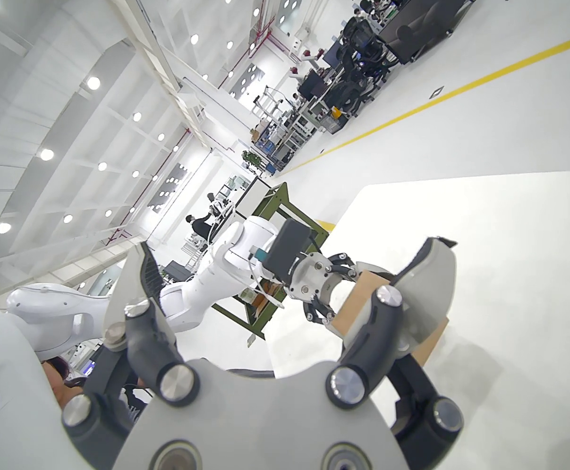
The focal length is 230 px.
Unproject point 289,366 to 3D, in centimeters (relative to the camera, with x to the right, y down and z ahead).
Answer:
(1.1, 31.0, 53.5)

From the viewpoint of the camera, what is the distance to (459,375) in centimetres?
26.7

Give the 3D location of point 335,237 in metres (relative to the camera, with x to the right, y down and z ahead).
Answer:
(0.149, 0.004, 0.683)

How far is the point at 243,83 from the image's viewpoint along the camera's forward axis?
4.719m

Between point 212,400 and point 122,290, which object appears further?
point 122,290

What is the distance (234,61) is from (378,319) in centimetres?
613.5

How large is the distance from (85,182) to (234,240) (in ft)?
17.335

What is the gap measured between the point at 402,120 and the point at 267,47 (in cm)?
448.5

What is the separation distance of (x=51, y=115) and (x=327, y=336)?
15.657 ft

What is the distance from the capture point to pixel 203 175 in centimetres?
535.5

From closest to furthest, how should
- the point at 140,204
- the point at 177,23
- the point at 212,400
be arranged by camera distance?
1. the point at 212,400
2. the point at 177,23
3. the point at 140,204

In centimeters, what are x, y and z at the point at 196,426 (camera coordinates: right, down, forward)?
(-2.1, 4.6, 5.2)

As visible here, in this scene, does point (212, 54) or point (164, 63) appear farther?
point (212, 54)

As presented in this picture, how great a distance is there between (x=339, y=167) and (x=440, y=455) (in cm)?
234.0

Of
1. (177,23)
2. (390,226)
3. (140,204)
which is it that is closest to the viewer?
(390,226)

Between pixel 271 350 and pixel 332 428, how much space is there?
64.2cm

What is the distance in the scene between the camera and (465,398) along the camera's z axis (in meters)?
0.249

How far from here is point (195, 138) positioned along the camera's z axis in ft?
17.836

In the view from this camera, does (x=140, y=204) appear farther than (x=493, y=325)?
Yes

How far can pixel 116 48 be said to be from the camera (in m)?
3.239

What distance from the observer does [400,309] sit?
0.242ft

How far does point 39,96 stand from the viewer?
8.591ft

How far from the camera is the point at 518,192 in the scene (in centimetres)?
31.9
